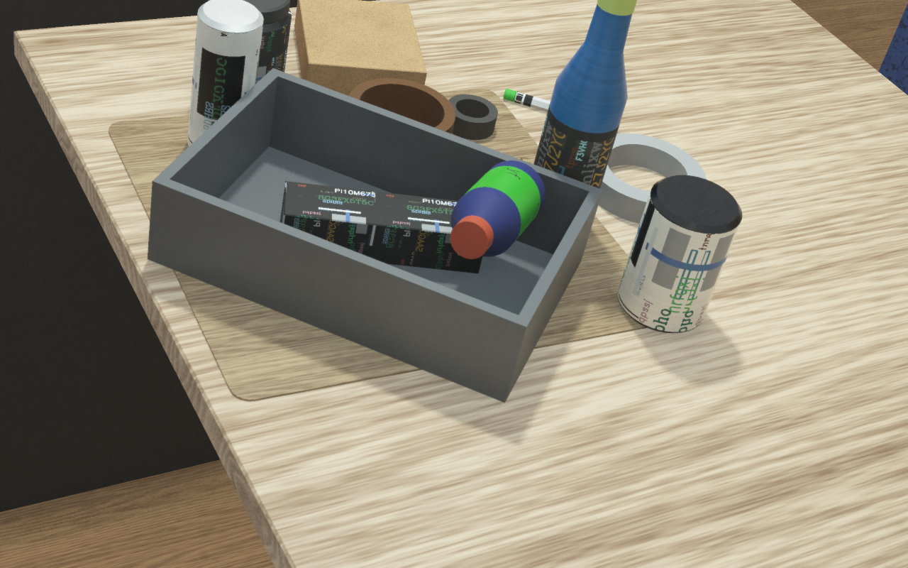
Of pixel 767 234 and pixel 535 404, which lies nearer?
pixel 535 404

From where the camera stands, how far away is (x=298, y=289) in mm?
1064

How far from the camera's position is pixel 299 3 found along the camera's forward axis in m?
1.386

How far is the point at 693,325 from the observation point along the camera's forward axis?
1151 mm

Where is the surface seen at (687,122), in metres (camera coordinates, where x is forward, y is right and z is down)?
(1.422, 0.234, -0.161)

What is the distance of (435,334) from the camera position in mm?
1039

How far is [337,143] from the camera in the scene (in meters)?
1.218

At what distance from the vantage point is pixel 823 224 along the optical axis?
132.4 centimetres

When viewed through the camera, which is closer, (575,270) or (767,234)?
(575,270)

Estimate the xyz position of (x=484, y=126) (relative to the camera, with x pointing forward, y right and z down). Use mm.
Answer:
(1315, 29, -145)

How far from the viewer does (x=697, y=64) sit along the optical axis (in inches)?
59.89

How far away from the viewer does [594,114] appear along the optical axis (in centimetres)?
113.6

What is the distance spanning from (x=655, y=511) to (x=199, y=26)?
52.6 cm

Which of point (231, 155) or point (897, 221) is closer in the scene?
point (231, 155)

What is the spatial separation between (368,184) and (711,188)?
29.6 cm

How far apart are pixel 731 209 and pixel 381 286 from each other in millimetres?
285

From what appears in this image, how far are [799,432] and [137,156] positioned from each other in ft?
1.931

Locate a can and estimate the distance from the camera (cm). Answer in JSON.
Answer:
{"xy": [678, 253], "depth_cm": 109.8}
